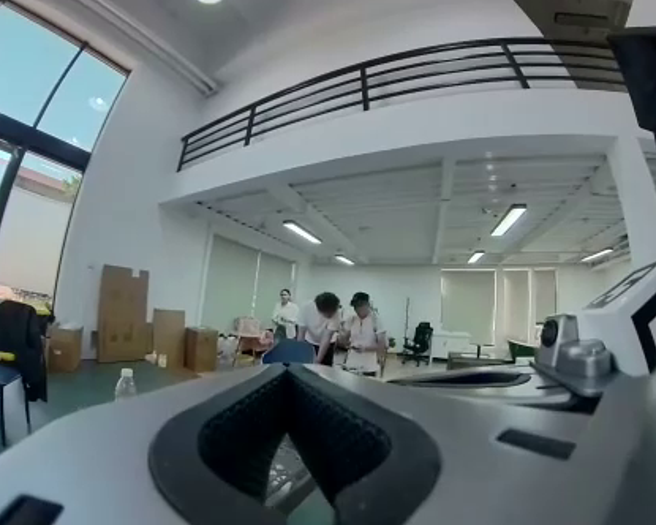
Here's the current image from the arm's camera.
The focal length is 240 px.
### What's the depth of point x=192, y=64 in this frame?
2.9 metres

### What distance is point x=282, y=125 from the camera at?
2.6 metres

### Less than 1 metre from the camera: is that where point x=346, y=100 is?
no

### Measure how far point x=324, y=328 and point x=192, y=64 are from each other.
4.7 metres

### dist point x=282, y=125 to point x=286, y=283?
4.7 metres

### In terms of distance from the camera, by what margin does point x=400, y=255 exceed point x=403, y=176?
3.7 metres

### Say which is nearer to the lens: point x=324, y=328 or point x=286, y=283.
point x=324, y=328

### Between point x=400, y=255 and point x=403, y=176, what's the distance?
3.9 metres

